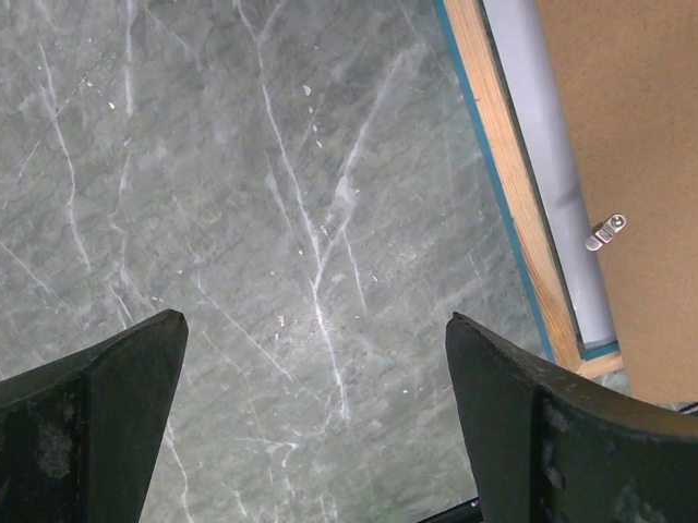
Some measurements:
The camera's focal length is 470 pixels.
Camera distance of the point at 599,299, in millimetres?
306 mm.
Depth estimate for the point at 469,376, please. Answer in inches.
4.9 in.
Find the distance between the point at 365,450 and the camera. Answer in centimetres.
35.2 cm.
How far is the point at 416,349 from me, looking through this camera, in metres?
0.322 m.
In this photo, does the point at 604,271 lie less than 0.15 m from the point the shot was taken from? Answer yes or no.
No.
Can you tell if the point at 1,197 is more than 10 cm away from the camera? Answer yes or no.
Yes.
